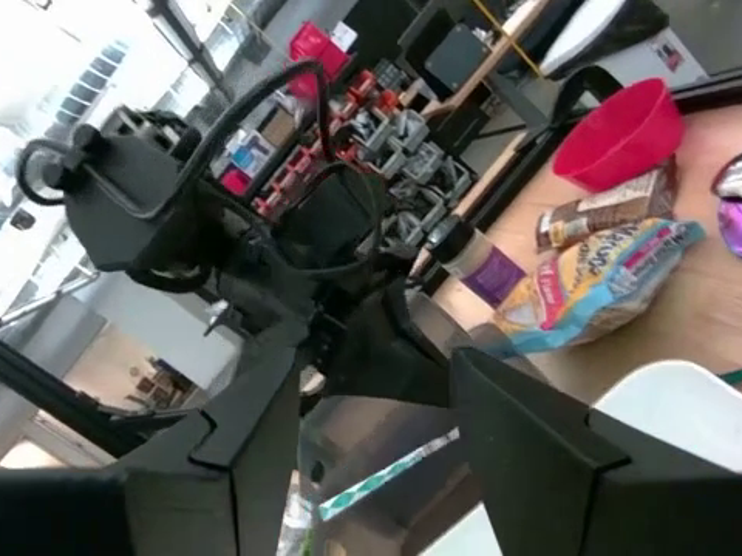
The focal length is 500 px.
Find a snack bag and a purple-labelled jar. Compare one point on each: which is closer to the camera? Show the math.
Snack bag: at (592, 286), depth ≈ 31.1 cm
Purple-labelled jar: at (472, 260), depth ≈ 45.2 cm
Depths: 31.1 < 45.2
Answer: snack bag
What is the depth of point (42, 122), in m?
3.83
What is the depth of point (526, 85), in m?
2.57
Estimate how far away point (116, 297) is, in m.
4.75
